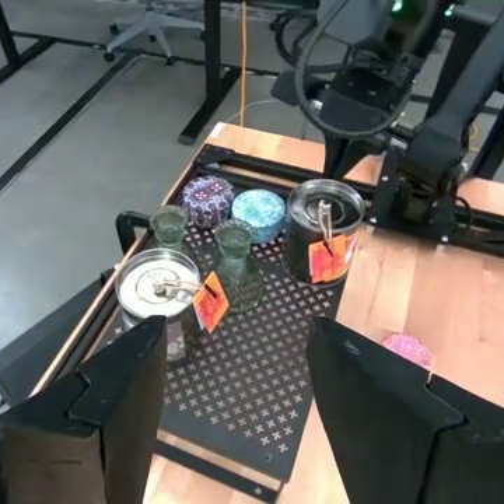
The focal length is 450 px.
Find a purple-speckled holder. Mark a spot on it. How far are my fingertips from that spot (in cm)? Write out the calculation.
Where the fingertips would meet: at (236, 335), depth ≈ 11.0 cm
Purple-speckled holder: at (207, 195), depth ≈ 54.4 cm
Forward = object depth - fingertip depth = 54.4 - 11.0 = 43.4 cm
Right of the fingertips ≈ 0.6 cm
Down from the fingertips ≈ -9.2 cm
Straight-line distance = √(forward² + right² + down²) = √(43.4² + 0.6² + (-9.2)²) = 44.4 cm
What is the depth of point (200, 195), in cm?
54.5
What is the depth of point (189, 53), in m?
2.89
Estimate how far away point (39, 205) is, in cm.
201.9
